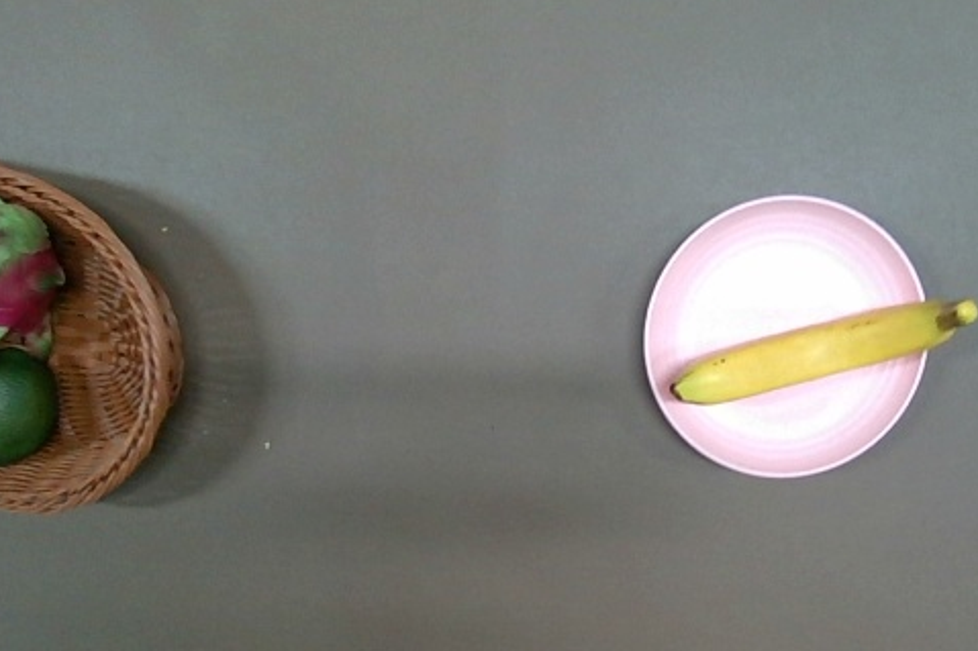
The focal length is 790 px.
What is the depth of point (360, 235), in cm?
58.7
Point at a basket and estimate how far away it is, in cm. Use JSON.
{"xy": [115, 358], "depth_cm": 58.6}
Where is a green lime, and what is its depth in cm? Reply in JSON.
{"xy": [1, 407], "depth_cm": 55.8}
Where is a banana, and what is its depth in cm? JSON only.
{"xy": [799, 356], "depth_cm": 54.2}
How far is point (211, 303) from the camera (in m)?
0.61
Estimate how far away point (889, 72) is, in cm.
53.4
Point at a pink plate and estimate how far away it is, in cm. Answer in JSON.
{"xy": [776, 264], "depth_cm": 55.9}
